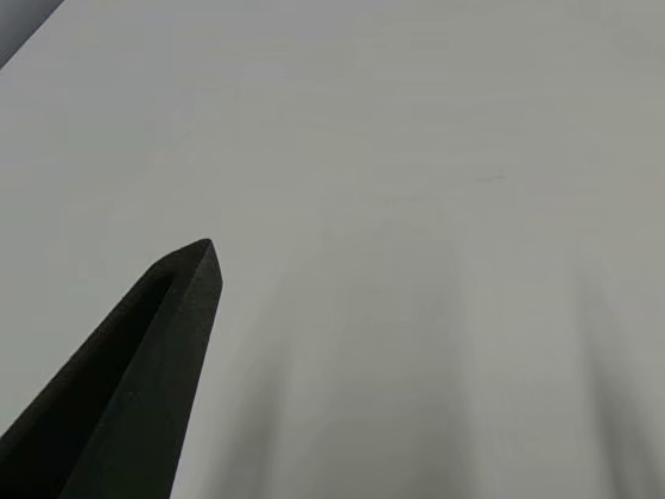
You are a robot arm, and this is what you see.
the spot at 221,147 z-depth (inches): 14.9
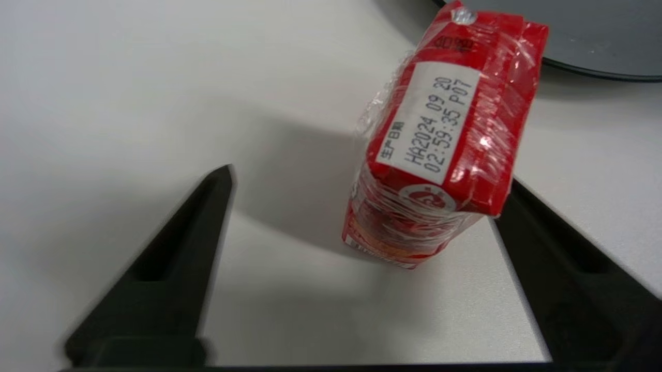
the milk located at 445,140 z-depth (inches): 2.9
